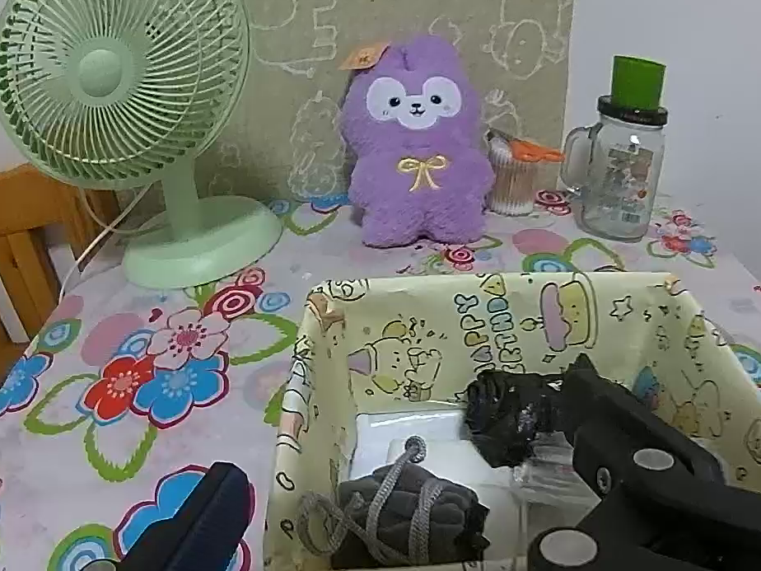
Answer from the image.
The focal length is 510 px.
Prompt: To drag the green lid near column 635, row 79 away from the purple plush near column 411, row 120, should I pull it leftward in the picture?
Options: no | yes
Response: no

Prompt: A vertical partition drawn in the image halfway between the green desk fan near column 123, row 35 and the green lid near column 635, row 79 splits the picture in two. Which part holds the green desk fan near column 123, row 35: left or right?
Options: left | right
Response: left

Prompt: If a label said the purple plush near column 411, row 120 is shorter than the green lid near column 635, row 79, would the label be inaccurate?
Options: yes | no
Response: yes

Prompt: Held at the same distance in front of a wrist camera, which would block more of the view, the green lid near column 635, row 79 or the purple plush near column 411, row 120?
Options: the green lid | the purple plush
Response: the purple plush

